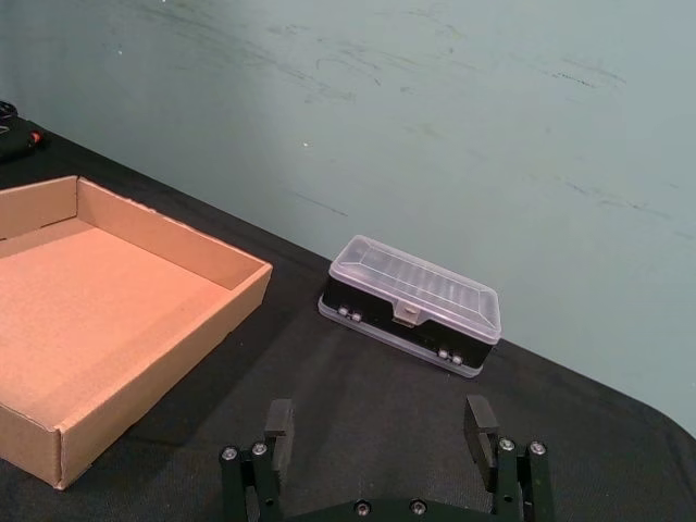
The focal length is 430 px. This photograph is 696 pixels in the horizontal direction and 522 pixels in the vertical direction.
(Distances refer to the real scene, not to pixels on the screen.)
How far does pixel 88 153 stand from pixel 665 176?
29.49 inches

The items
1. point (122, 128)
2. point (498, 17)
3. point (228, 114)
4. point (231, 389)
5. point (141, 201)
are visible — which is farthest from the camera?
point (122, 128)

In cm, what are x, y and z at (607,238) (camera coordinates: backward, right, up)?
(-62.4, 38.2, 3.4)

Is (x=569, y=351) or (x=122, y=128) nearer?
(x=569, y=351)

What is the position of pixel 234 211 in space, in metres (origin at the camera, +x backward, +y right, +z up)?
(-0.832, -0.219, 0.098)

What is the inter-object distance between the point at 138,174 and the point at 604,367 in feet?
2.454

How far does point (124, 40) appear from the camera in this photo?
2.575ft

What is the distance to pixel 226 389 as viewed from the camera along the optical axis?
0.279 m

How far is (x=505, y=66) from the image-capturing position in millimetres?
593

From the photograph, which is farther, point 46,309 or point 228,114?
point 228,114

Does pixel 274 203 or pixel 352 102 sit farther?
pixel 274 203

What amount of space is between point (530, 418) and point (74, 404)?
333 millimetres

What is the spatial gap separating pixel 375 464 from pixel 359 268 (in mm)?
166

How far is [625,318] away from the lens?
2.143 ft

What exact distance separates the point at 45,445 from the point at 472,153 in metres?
0.615

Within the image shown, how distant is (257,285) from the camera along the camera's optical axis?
0.336 m

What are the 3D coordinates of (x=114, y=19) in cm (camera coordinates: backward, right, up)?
(-77.7, -42.6, 44.6)

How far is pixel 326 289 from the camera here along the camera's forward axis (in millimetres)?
379

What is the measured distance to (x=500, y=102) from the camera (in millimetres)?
610

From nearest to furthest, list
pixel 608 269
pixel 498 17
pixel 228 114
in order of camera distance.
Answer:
1. pixel 498 17
2. pixel 608 269
3. pixel 228 114

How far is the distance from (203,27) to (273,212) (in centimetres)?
33.4

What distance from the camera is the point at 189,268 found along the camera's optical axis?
0.376m

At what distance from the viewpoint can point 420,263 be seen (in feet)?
1.396
